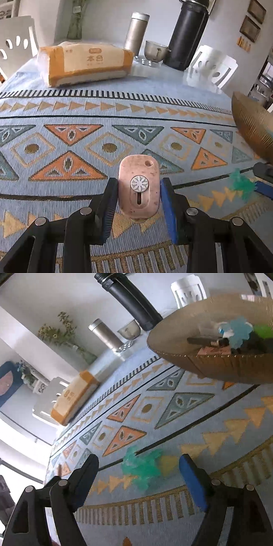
**Question:** Estimate how far from the lens the patterned cloth at <70, 115> is.
**Answer:** 21.5 cm from the camera.

**Question:** What depth does the camera see the pink tag at <139, 188> at?
**Answer:** Looks like 11.7 cm.

**Question:** please estimate depth for point <206, 114>
**Answer:** 33.9 cm or so.

